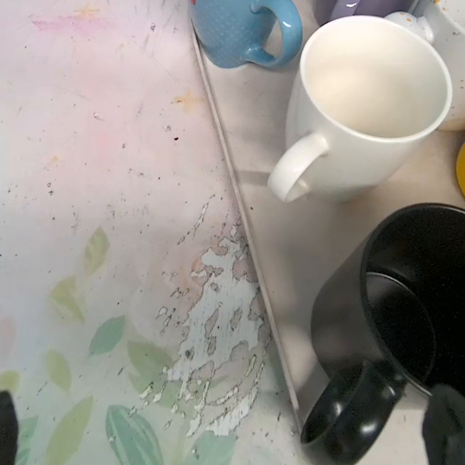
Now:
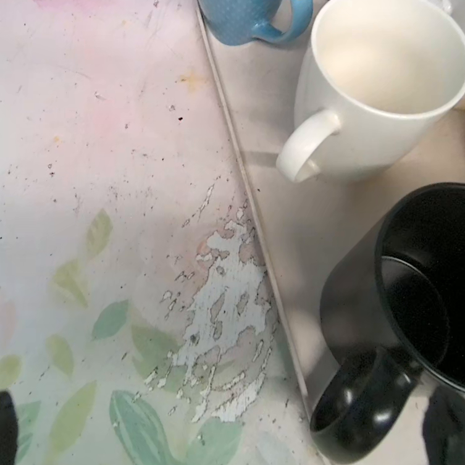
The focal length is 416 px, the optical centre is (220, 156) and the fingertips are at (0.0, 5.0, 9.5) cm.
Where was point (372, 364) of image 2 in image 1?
[358, 377]
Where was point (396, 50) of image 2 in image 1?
[379, 77]
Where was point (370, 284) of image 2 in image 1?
[356, 300]
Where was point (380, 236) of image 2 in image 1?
[365, 254]
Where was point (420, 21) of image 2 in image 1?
[402, 49]
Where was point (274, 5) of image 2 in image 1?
[266, 31]
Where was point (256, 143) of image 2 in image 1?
[249, 163]
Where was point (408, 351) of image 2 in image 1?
[392, 364]
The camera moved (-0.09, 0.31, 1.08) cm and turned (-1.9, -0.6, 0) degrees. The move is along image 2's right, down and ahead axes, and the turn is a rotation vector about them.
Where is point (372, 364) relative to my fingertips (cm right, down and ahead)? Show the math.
Match in image 1: (358, 377)
Lens distortion: small, but non-square pixels can throw off triangulation
Estimated depth ≈ 17.6 cm
Right of the camera ≈ 6.4 cm
Down from the camera ≈ 8.2 cm
Offset = (right, down, depth) − fingertips = (6.4, 8.2, 17.6) − (0.0, 5.0, 9.5) = (6.4, 3.2, 8.1) cm
Would closing now pinch that exact spot? no
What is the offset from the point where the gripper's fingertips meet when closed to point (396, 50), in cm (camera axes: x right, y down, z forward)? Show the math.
Match in image 1: (379, 77)
Lens distortion: small, but non-square pixels can throw off triangulation
Estimated depth ≈ 25.5 cm
Right of the camera ≈ 10.8 cm
Down from the camera ≈ -6.1 cm
Offset = (right, down, depth) − fingertips = (10.8, -6.1, 25.5) − (0.0, 5.0, 9.5) = (10.8, -11.1, 16.0) cm
Would closing now pinch that exact spot? no
